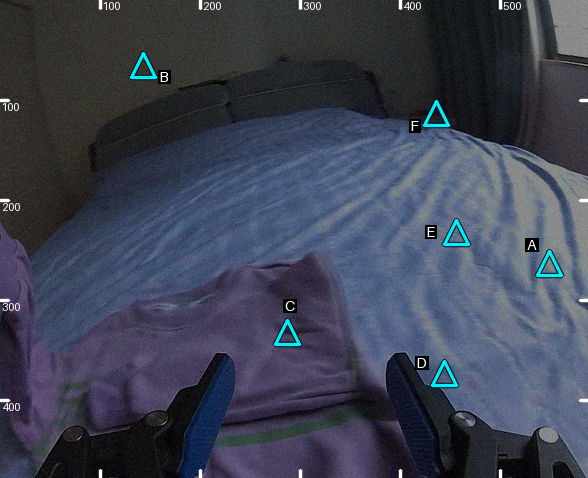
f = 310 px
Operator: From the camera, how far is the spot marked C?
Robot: 0.273 m
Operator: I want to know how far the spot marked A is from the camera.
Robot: 0.291 m
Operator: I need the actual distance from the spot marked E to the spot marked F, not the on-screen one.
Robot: 2.219 m
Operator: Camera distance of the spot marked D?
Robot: 0.216 m
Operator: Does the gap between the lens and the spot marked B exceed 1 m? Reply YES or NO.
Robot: YES
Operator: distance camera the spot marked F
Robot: 2.140 m
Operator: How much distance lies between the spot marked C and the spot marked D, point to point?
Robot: 0.146 m
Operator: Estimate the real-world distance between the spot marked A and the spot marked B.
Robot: 2.283 m
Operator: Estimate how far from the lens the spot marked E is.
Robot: 0.389 m
